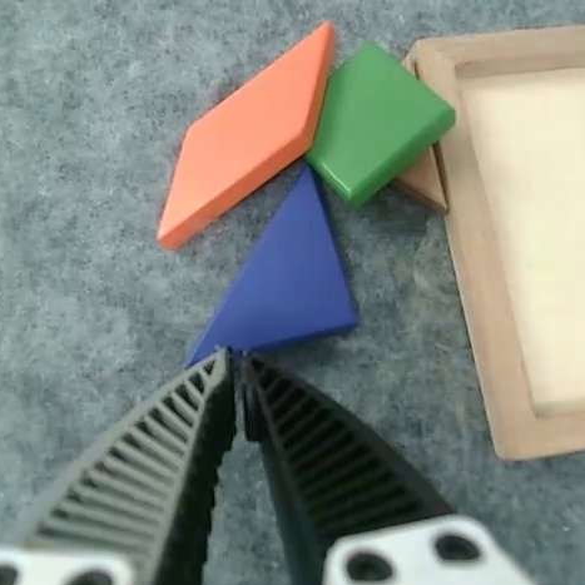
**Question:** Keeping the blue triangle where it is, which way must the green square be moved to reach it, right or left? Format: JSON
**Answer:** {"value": "left"}

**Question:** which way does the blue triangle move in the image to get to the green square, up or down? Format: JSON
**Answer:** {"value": "up"}

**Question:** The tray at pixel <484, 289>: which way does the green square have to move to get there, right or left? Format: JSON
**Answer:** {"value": "right"}

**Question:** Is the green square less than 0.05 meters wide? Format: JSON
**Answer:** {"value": true}

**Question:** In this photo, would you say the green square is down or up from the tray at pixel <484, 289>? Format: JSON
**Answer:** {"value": "up"}

